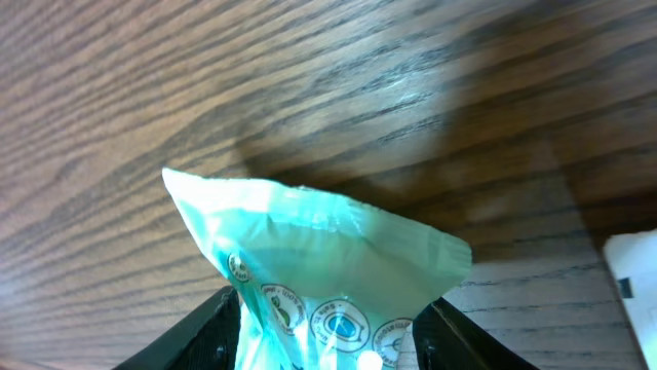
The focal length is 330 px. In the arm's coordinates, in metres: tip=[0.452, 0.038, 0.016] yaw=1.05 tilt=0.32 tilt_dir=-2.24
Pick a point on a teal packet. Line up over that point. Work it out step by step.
Teal packet: at (336, 267)
Where the gripper would land: (324, 306)
Error right in the picture ≈ 0.004 m
Error up in the picture ≈ 0.015 m
Picture right, in the arm's axes = (cos(yaw), sin(yaw)) = (cos(1.05), sin(1.05)) = (0.498, 0.867)
Picture up, in the arm's axes = (-sin(yaw), cos(yaw)) = (-0.867, 0.498)
Move = error right × picture right + error up × picture up = 0.004 × (0.498, 0.867) + 0.015 × (-0.867, 0.498) = (-0.011, 0.011) m
Target = tip + move = (0.452, 0.038) + (-0.011, 0.011) = (0.441, 0.049) m
Length of the move = √((-0.011)² + 0.011²) = 0.016 m
Lined up already (within 0.02 m)? 0.016 < 0.02, so yes
